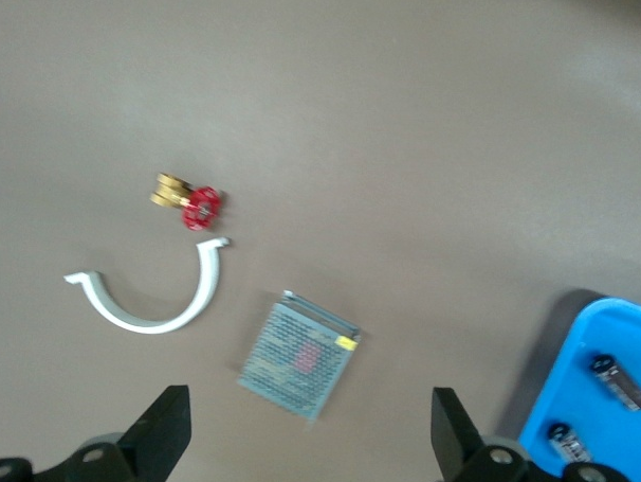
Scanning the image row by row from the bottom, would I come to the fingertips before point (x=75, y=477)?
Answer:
no
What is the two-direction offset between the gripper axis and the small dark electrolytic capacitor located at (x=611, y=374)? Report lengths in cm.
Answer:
right: 31.5cm / down: 9.5cm
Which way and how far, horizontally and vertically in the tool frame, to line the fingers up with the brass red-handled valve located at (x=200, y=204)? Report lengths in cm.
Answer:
left: 13.8cm / up: 9.1cm
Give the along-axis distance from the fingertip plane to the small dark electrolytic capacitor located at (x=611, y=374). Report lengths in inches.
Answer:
11.0in
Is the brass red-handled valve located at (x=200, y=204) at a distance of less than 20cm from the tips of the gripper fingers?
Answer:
no
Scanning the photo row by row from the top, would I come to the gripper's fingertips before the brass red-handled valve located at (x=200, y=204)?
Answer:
no
